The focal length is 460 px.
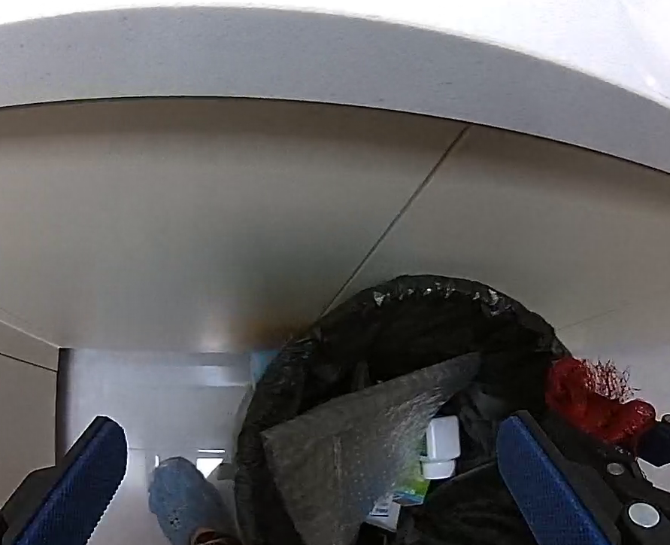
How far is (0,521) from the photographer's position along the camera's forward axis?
0.057 meters

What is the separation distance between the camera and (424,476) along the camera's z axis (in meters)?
0.466

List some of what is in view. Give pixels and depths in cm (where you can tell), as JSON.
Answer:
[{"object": "black bag", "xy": [428, 287], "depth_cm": 31.8}, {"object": "white capped bottle", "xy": [441, 444], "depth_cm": 46.1}, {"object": "white countertop", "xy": [237, 65], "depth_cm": 12.1}, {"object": "bunched red mesh bag", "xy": [590, 397]}]

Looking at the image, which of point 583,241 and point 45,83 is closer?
point 45,83

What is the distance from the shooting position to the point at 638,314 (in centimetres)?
57.0

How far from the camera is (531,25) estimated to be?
12.2cm

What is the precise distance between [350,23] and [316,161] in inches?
4.03

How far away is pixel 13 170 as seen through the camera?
184 mm

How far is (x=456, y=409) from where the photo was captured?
46.2 cm

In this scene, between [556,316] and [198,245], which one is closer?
[198,245]

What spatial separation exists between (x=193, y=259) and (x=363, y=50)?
0.790 ft

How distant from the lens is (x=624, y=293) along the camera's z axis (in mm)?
447

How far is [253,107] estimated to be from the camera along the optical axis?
16.9cm

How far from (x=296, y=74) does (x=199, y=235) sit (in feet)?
0.592

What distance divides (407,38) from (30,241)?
0.925 ft

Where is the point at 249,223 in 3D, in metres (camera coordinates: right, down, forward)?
(-0.051, -0.029, 0.273)

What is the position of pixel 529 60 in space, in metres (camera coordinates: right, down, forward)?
(0.058, -0.064, 0.120)

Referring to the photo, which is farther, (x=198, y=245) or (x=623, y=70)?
(x=198, y=245)
